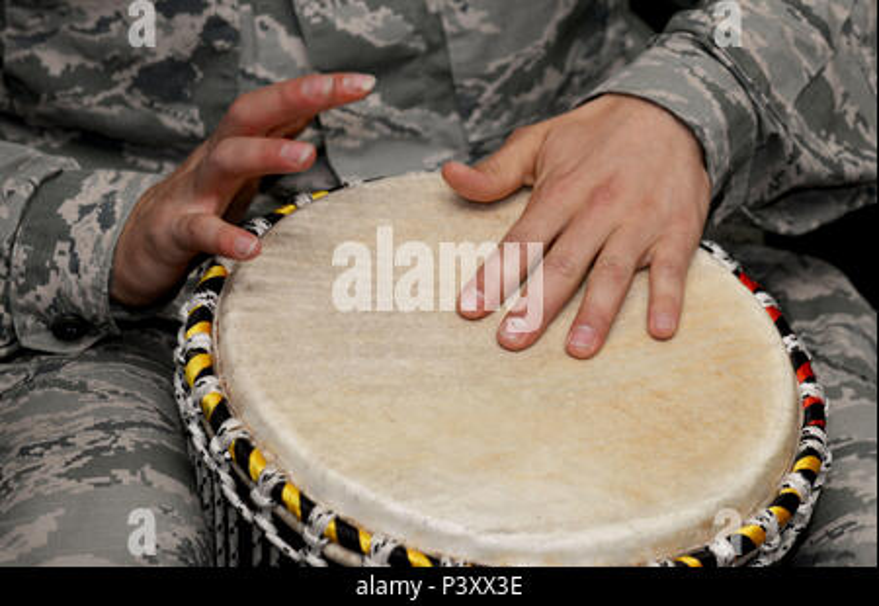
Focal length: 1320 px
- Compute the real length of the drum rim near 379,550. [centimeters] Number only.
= 36.0
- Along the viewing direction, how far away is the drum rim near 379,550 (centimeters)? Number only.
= 69.6
